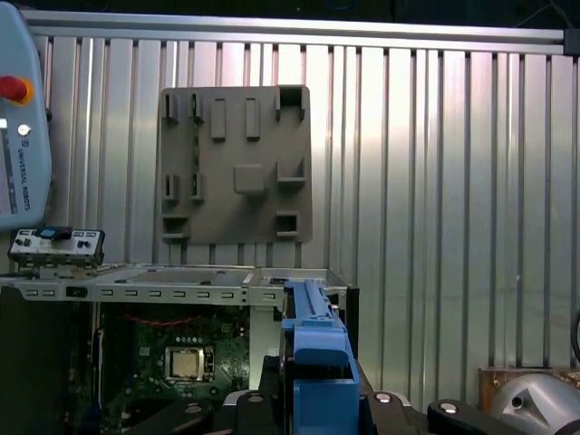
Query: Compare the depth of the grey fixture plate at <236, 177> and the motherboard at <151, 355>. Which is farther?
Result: The motherboard.
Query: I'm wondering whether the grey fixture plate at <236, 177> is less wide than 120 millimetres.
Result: No.
